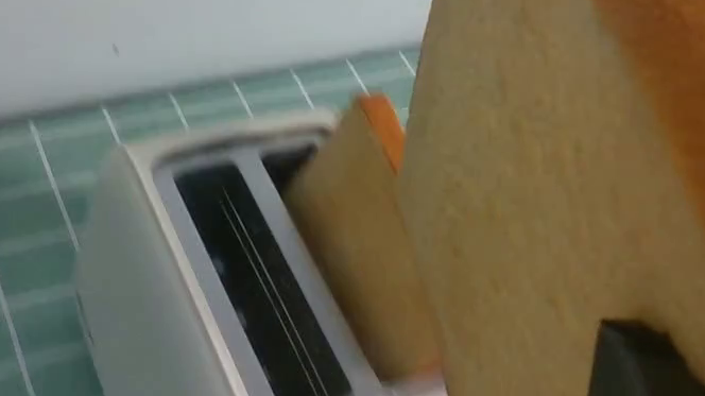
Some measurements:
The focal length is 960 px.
Query: Nearer to camera: the surface at (51, 83), or the surface at (61, 340)?
Result: The surface at (61, 340)
Query: How far is the bread machine seen at (230, 346) from where the picture was taken?
Result: Approx. 37.7 cm
Query: Guess how far the surface at (169, 114) is from the lens.
Result: Approx. 63.9 cm
Query: Determine the distance from the surface at (23, 114) to the bread machine seen at (230, 346).
Result: Approx. 29.1 cm
Query: Distance of the surface at (160, 97) relative to the surface at (51, 83)?
Result: Approx. 7.3 cm
Query: If I'm looking through this camera, how far away is the surface at (645, 390)?
Result: Approx. 10.0 cm
Query: Estimate depth: the surface at (23, 114).
Result: Approx. 59.4 cm
Query: For the surface at (589, 205) and the surface at (160, 97), whose distance to the camera is larger?
Result: The surface at (160, 97)
